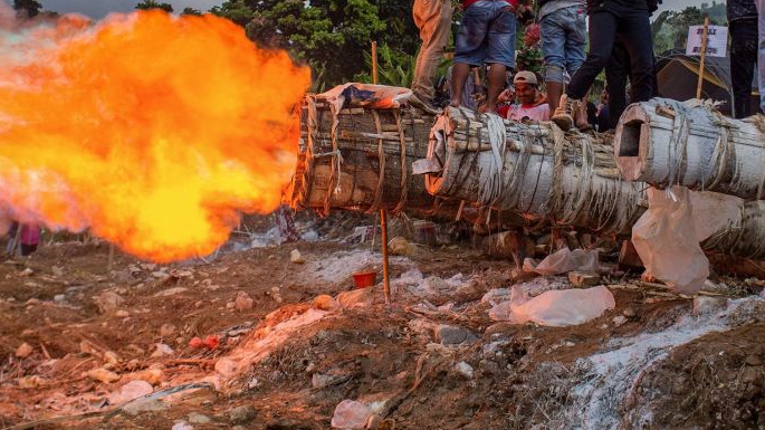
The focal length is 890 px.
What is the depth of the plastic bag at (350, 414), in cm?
531.2
